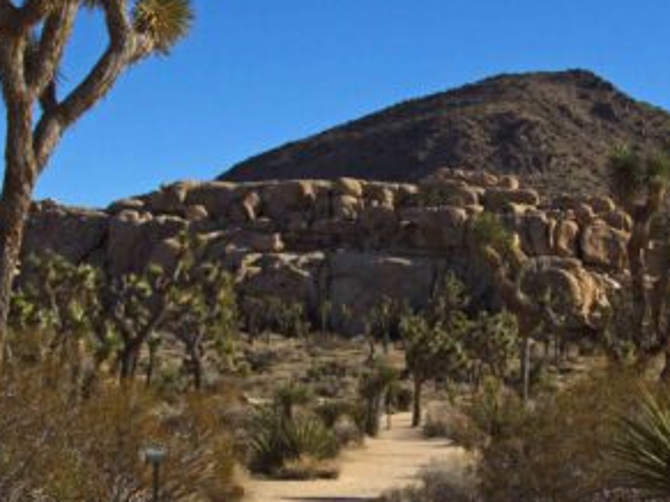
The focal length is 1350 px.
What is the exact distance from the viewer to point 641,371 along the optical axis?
20.3m

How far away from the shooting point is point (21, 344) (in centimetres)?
1917

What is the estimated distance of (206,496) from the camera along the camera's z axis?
19.6 meters

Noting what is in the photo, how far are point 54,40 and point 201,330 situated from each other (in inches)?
1249

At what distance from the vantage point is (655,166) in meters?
25.8

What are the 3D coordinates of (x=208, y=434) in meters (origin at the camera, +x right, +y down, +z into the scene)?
(-1.96, 2.83, 20.77)

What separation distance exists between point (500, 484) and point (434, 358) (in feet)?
109

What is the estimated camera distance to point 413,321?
6040 centimetres

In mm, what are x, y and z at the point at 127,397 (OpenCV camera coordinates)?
(-2929, 2069, 19017)

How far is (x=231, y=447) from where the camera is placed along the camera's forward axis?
2174 cm

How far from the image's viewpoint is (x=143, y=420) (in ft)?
61.6

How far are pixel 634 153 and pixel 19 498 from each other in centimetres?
1584

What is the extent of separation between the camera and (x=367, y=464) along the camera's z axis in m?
32.5

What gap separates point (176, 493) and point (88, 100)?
7.88 metres

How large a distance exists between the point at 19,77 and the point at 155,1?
194cm

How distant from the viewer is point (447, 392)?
53547 millimetres

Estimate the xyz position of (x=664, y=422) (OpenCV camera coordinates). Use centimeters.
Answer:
(306, 160, 1248)
